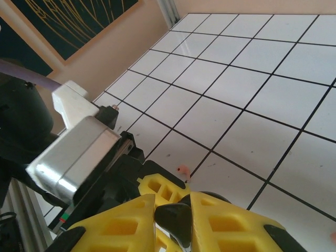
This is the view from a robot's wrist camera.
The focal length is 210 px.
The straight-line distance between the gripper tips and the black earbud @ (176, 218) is 0.7 centimetres.
